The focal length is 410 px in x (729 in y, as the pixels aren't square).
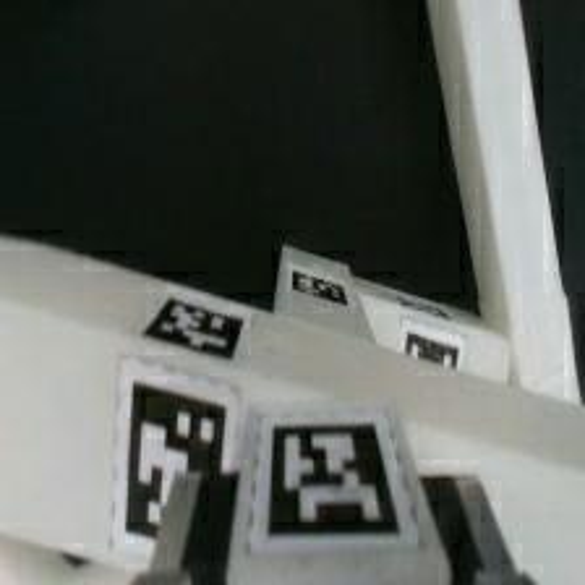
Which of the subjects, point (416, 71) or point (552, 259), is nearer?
point (552, 259)

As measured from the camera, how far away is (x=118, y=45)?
0.578ft

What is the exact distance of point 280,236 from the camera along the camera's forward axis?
18.6 cm

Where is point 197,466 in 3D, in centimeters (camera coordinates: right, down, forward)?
(-2.1, 2.1, 8.8)

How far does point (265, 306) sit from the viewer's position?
7.50 inches

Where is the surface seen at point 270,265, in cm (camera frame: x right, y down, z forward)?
(-1.2, -0.6, 18.7)

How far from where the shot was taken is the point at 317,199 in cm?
18.4

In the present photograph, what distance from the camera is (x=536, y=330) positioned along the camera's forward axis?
5.99 inches

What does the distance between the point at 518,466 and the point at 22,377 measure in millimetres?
110

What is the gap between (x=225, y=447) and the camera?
0.087 metres

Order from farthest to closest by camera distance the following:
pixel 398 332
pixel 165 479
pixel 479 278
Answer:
pixel 479 278
pixel 398 332
pixel 165 479

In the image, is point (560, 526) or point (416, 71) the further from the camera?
point (416, 71)

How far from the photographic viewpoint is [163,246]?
0.186 metres

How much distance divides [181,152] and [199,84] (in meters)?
0.018

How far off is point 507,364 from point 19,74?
0.686 ft

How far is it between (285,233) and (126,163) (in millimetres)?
72

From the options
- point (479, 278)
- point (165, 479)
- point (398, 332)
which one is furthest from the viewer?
point (479, 278)

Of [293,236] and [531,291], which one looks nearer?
[531,291]

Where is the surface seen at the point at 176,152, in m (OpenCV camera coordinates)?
(-0.053, -0.033, 0.182)

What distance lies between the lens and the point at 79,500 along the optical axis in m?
0.090

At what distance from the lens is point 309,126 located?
0.593 ft

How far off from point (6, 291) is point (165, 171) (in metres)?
0.095
